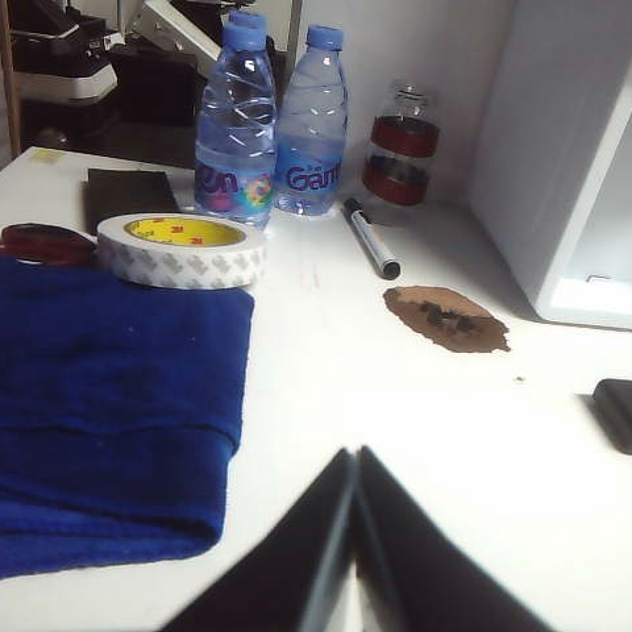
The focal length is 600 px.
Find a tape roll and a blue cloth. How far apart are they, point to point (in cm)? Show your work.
Tape roll: at (165, 249), depth ≈ 37.7 cm
Blue cloth: at (83, 389), depth ≈ 28.1 cm
Offset in the image plane ≈ 7.7 cm
Depth offset = 37.7 − 28.1 = 9.6 cm
Distance = √(offset in the image plane² + depth offset²) = √(7.7² + 9.6²) = 12.3 cm
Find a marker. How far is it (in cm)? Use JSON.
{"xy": [385, 260], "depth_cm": 49.8}
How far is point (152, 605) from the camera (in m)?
0.234
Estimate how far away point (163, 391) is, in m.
0.292
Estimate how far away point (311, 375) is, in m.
0.374
